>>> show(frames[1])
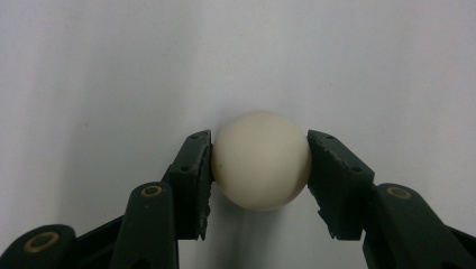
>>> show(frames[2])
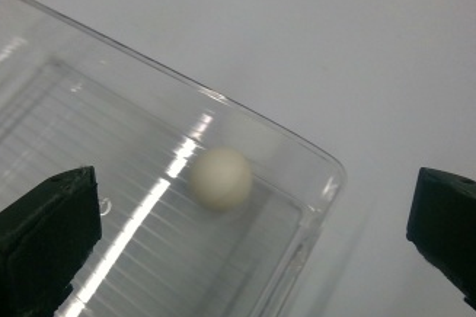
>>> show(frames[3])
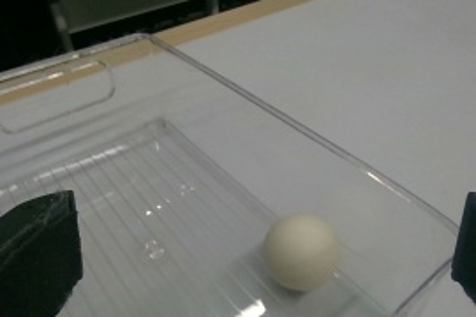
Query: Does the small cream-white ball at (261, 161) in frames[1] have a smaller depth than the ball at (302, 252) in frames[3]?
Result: yes
